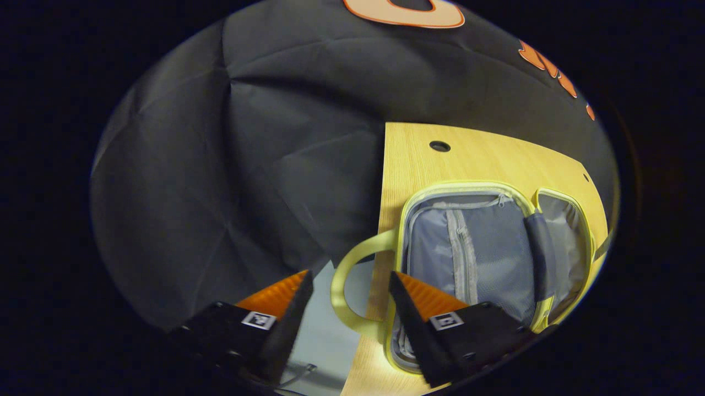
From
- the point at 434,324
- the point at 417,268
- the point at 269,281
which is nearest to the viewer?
the point at 434,324

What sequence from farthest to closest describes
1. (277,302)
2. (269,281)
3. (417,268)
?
1. (269,281)
2. (417,268)
3. (277,302)

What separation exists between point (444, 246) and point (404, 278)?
111mm

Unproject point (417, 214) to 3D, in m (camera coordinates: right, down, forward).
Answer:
(0.085, 0.019, 0.218)

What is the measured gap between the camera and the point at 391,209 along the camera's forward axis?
0.932ft

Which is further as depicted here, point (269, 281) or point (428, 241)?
point (269, 281)

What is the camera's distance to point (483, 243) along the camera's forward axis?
0.622 feet

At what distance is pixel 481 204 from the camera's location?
22.6cm

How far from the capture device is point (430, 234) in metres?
0.209

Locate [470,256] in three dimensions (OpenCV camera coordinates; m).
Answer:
(0.155, 0.082, 0.183)

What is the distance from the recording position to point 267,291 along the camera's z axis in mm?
98

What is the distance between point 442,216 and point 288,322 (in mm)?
229

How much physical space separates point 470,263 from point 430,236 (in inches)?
2.83

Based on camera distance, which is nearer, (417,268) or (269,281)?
(417,268)

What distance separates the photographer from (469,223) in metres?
0.214

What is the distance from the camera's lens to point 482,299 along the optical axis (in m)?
0.139

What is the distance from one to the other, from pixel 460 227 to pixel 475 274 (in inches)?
3.14

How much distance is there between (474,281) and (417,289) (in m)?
0.129

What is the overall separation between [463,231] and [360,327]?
190 millimetres

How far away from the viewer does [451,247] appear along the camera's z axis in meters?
0.199

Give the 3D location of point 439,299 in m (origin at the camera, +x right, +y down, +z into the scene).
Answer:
(0.057, 0.072, 0.087)

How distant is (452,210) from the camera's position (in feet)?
0.745

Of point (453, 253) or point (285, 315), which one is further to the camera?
point (453, 253)
